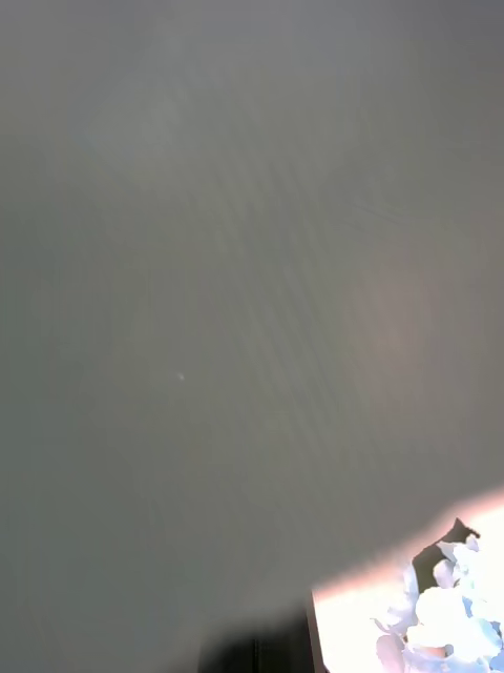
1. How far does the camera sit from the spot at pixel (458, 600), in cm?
Maybe 28.7 centimetres.
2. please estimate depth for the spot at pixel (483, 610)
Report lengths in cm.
Roughly 27.8 centimetres.
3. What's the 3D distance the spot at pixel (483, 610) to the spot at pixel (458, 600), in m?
About 0.015 metres, straight-line.
